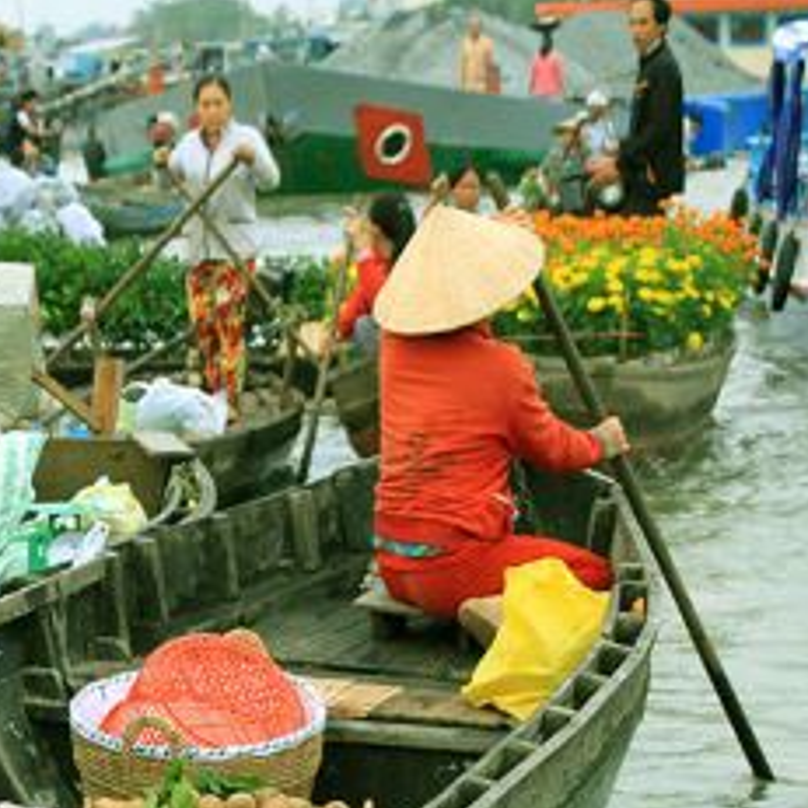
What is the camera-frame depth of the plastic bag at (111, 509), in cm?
882.8
